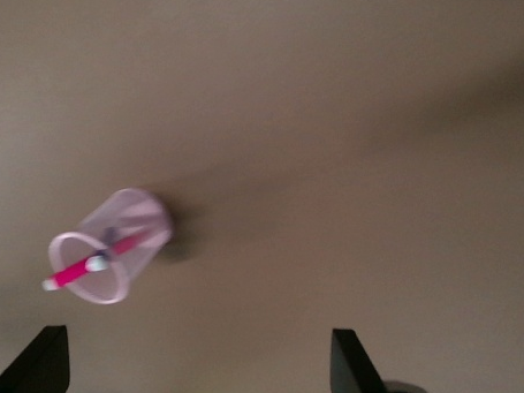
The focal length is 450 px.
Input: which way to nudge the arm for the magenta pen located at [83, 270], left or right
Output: To bring the tool in line with the magenta pen located at [83, 270], nudge it left.
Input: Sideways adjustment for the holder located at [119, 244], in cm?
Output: To line the gripper up with the holder located at [119, 244], it needs to move 10 cm left.
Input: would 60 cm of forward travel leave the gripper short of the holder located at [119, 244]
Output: No
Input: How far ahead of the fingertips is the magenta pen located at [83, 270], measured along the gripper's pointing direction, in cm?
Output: Along where the gripper points, the separation between its tips and the magenta pen located at [83, 270] is 30 cm.
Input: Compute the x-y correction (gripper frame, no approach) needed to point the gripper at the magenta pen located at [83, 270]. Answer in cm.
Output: The alignment correction needed for the magenta pen located at [83, 270] in gripper coordinates is 15 cm left and 7 cm down.
